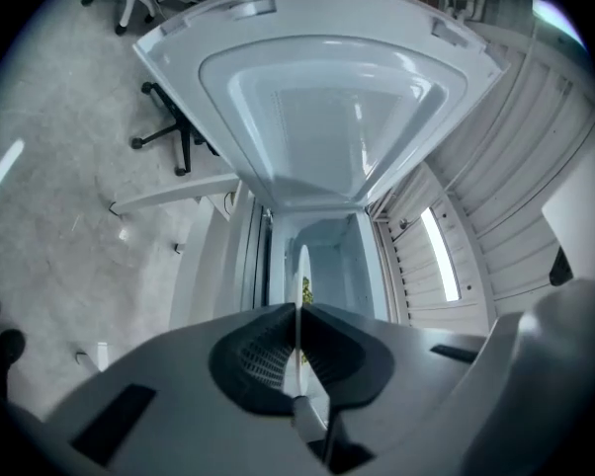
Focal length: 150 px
Does the gap between the lens and the point at (420,281) exceed 500 centimeters?
[A] No
[B] Yes
[A] No

Tell me how far it is between the point at (344,123) and the point at (398,150).
[A] 7.5 centimeters
[B] 4.4 centimeters
[A] 7.5 centimeters

Estimate the depth separation of the point at (175,322) relative to the point at (398,150).
[A] 13.2 centimeters
[B] 26.7 centimeters
[A] 13.2 centimeters

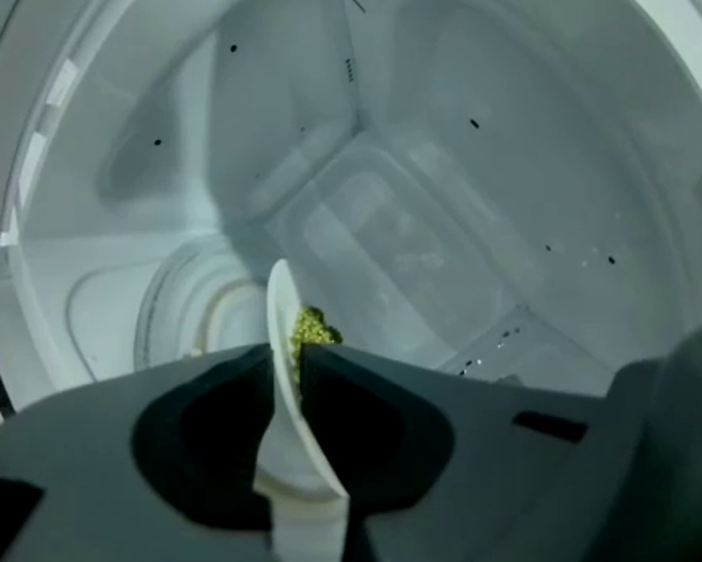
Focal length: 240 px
Does the gap between the lens and the point at (373,254) exceed 18 centimeters?
[A] Yes
[B] No
[A] Yes

Tell me how far it is between the point at (307,181) and the point at (373,254).
[A] 11.3 centimeters
[B] 17.9 centimeters
[A] 11.3 centimeters

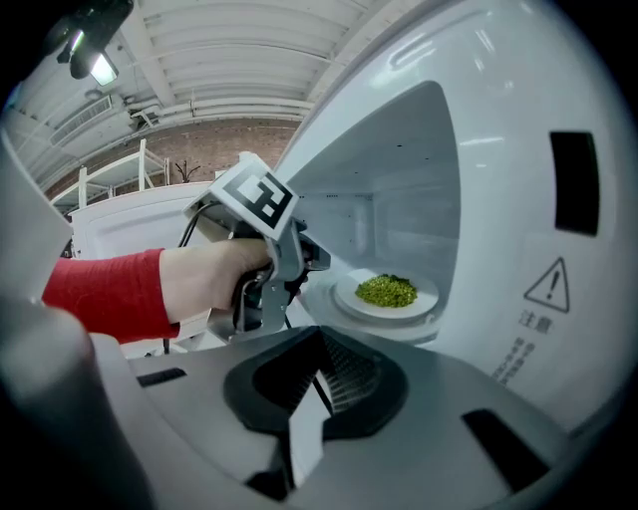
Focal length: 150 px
Does the gap between the lens and the point at (353,249) exceed 90 centimeters?
[A] Yes
[B] No
[B] No

Tell me how far it is between the point at (353,249) and the point at (247,191).
[A] 32.4 centimeters
[B] 52.3 centimeters
[A] 32.4 centimeters

